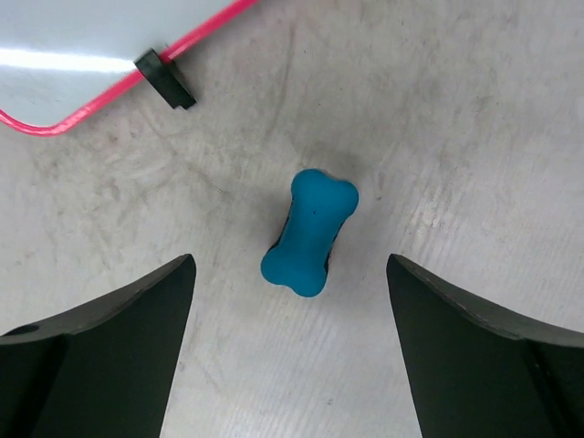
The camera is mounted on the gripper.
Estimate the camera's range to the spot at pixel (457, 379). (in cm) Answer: 8.7 centimeters
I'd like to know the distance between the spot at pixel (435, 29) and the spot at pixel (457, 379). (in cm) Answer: 19.6 centimeters
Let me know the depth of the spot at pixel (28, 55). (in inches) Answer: 7.4 inches
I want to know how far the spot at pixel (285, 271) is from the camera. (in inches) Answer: 8.2 inches
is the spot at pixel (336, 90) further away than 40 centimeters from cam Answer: no
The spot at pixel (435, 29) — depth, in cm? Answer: 20.5 centimeters
